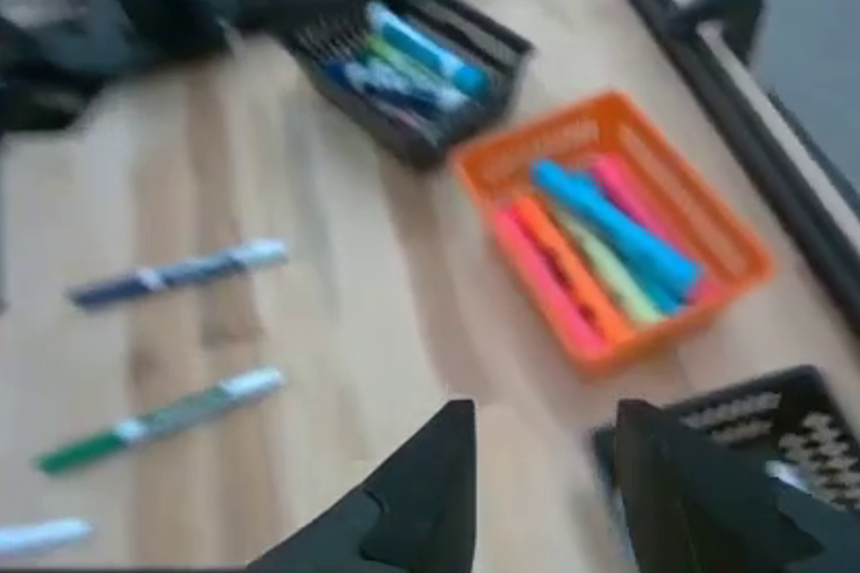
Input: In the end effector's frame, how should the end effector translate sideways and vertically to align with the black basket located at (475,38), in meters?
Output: Move the gripper 0.015 meters to the left and 0.065 meters up.
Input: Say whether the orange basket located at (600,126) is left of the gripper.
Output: No.
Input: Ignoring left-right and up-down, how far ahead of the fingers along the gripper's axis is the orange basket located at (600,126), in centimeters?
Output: Looks like 32.8 centimeters.
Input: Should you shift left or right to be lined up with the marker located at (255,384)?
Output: The answer is left.
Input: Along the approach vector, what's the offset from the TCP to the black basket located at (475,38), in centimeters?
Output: 40.8 centimeters along the approach axis.
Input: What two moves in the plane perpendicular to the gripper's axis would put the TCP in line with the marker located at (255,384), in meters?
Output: The sideways and vertical offset from the gripper's axis to the marker located at (255,384) is 0.139 meters to the left and 0.120 meters down.
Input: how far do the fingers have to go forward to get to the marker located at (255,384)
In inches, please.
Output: About 9.7 inches.
